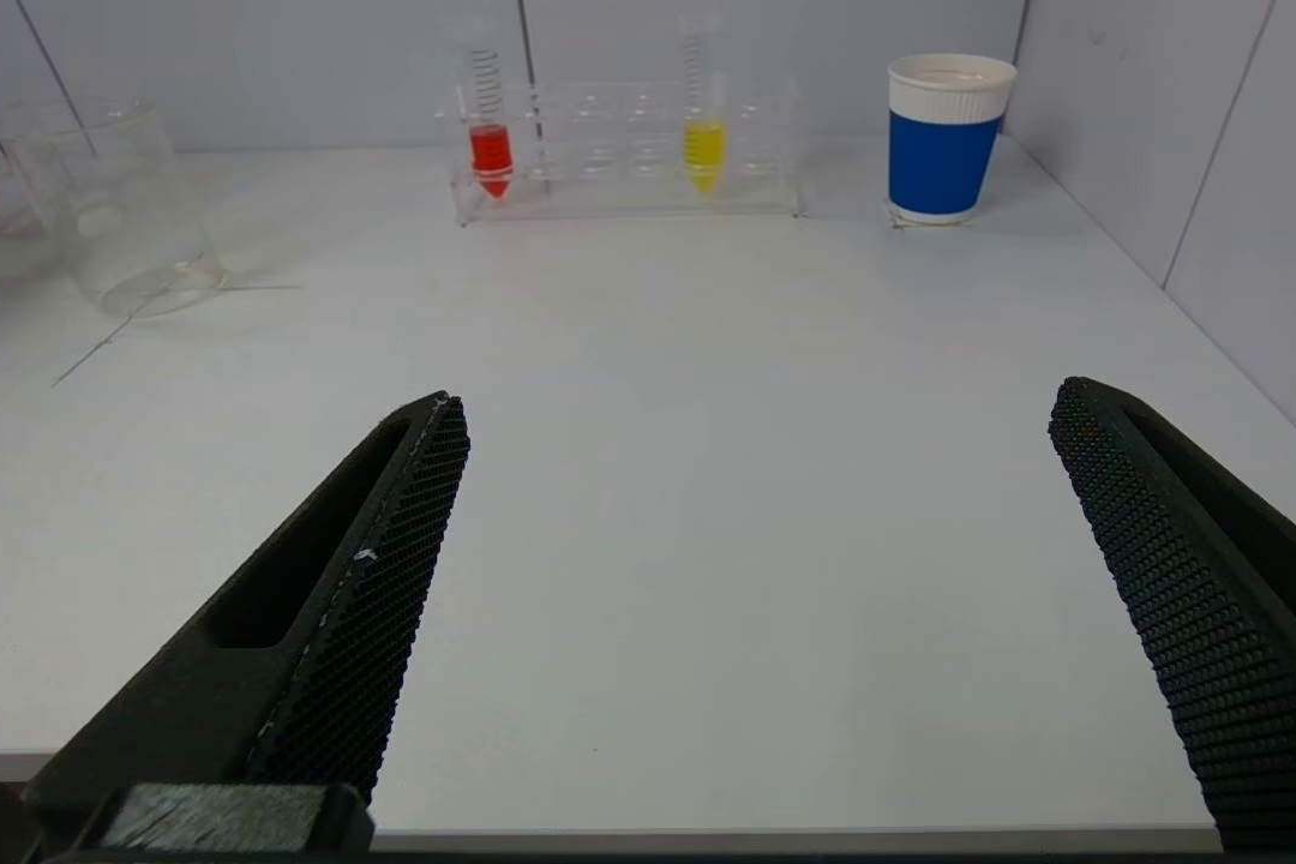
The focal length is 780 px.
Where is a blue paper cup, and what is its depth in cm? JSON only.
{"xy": [952, 88], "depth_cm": 45.6}
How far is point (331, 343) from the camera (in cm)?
42.3
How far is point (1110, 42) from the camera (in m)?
0.493
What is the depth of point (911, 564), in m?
0.288
